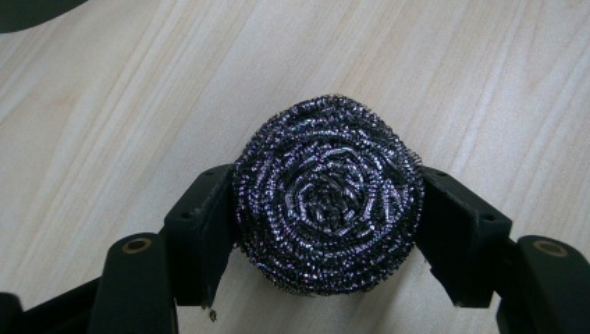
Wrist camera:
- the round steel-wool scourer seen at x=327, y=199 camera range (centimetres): 7.1
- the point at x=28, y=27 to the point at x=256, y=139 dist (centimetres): 13.7
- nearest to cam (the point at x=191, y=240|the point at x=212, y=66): point at x=191, y=240
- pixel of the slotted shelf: not in the image
